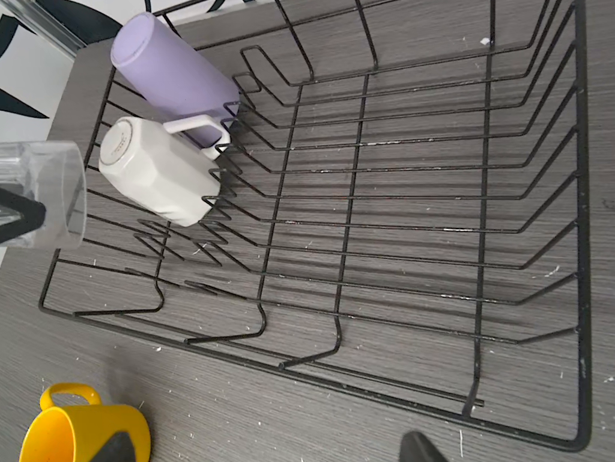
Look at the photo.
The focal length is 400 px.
**Question:** The lilac tumbler at (176, 79) width, in cm? Digits only.
**Answer:** 6.7

**Question:** What's the depth of the lilac tumbler at (176, 79) in this frame, in cm? Digits only.
**Answer:** 40.0

